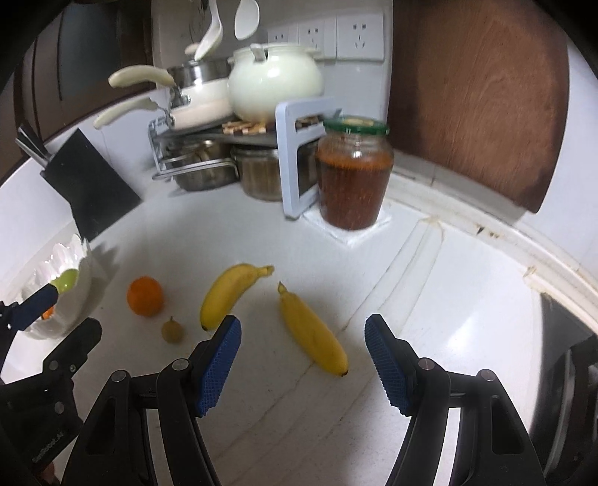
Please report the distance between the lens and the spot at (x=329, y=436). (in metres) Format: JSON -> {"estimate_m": 0.140}
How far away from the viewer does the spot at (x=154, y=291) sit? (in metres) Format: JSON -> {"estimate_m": 0.215}
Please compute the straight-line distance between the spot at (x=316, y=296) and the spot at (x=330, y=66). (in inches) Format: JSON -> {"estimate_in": 15.3}
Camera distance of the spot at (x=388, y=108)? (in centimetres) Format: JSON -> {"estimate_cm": 27.8}
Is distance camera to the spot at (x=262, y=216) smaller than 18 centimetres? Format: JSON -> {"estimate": false}
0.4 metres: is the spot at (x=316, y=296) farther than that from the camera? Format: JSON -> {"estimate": false}
